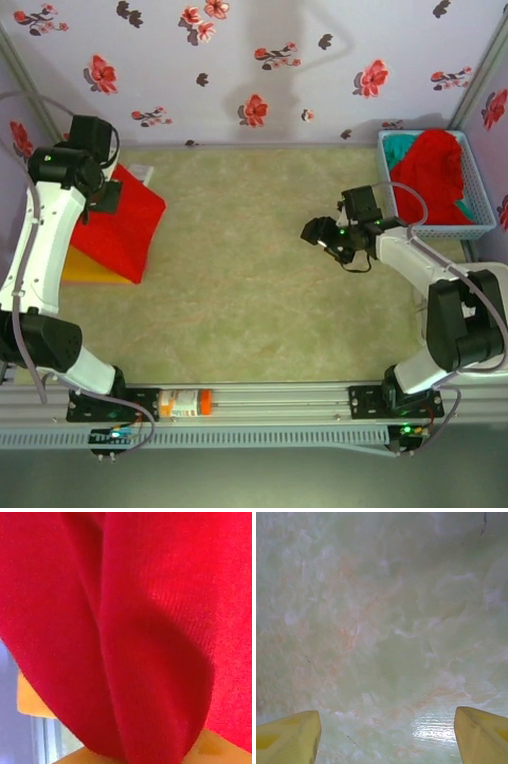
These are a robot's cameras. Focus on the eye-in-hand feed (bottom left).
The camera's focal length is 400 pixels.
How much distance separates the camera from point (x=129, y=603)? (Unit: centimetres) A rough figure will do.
about 6 centimetres
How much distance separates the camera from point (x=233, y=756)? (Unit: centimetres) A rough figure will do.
about 8 centimetres
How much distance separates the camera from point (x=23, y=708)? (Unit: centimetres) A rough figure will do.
about 38 centimetres
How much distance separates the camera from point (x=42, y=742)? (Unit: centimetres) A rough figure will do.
about 49 centimetres
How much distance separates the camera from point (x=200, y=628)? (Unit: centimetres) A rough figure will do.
about 7 centimetres
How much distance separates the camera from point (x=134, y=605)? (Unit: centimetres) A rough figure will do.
about 6 centimetres
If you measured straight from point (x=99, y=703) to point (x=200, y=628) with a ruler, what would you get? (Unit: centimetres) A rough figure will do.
about 2 centimetres
